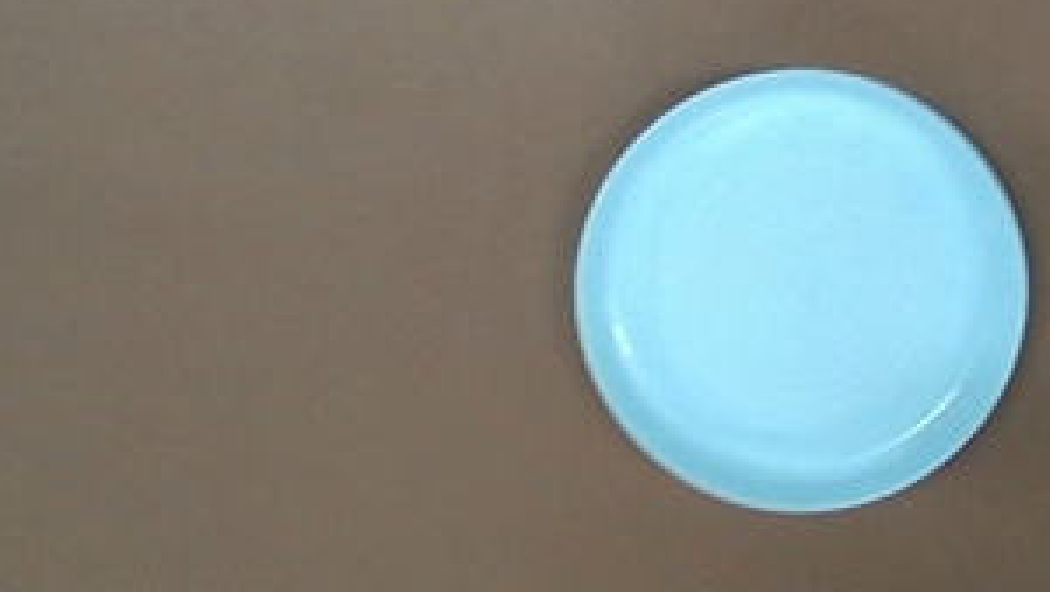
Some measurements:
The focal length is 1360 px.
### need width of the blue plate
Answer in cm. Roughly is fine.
Measured across, the blue plate comes to 19 cm.

